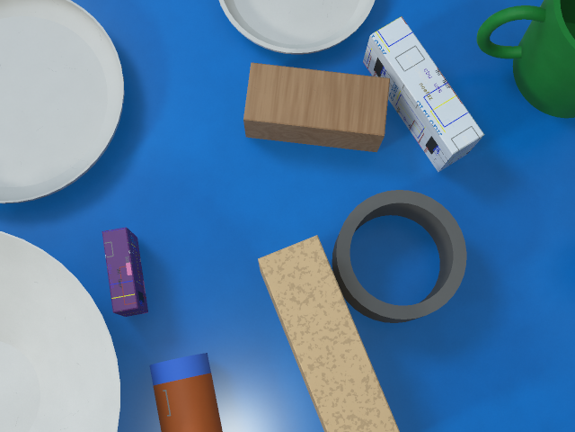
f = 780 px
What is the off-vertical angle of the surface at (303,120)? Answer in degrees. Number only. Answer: 89
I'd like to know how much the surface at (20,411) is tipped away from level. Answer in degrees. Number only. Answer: 0
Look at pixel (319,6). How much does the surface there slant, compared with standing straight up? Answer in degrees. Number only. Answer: 90
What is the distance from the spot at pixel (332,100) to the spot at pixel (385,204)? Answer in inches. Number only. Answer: 3.5
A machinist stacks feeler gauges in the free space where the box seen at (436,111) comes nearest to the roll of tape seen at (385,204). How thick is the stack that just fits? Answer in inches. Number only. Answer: 1.4
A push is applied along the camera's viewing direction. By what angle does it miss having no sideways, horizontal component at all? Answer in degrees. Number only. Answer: 11
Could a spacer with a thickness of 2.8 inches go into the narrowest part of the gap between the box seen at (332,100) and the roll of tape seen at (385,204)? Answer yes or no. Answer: no
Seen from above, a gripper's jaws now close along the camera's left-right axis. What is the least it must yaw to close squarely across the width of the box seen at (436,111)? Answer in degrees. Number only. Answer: 35
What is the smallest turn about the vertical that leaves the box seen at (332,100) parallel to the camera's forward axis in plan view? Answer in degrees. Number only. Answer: 87
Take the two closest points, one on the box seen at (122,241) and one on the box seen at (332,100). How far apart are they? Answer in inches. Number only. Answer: 4.7
